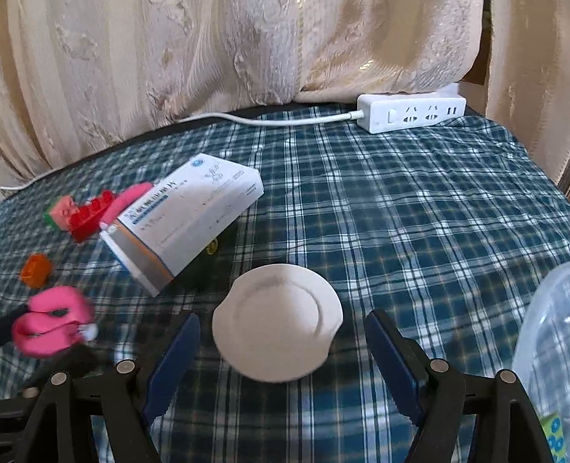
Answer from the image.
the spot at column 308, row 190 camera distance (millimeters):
225
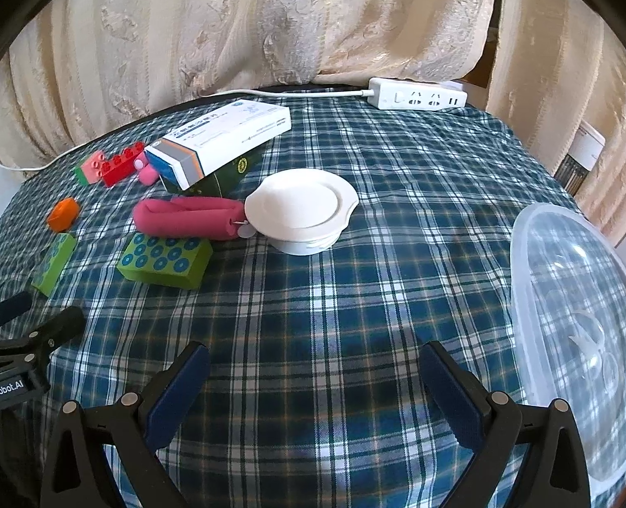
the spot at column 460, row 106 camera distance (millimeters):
330
